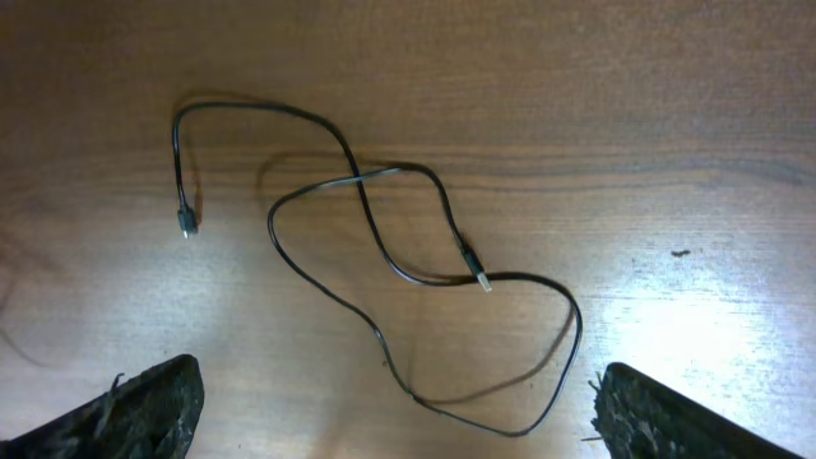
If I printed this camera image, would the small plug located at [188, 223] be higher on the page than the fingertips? yes
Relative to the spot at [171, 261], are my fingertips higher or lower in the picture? lower
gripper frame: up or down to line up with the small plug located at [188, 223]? down
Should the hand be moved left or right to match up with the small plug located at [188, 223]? left
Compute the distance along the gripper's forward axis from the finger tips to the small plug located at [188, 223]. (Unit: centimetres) 21.2
